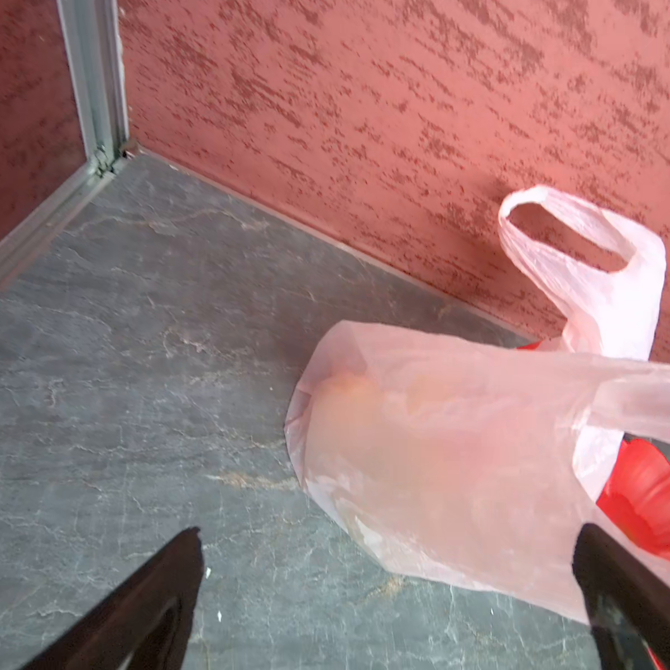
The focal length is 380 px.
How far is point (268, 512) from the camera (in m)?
0.324
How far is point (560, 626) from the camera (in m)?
0.388
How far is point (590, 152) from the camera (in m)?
0.400
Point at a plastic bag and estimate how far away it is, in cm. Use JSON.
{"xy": [607, 303], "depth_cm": 28.3}
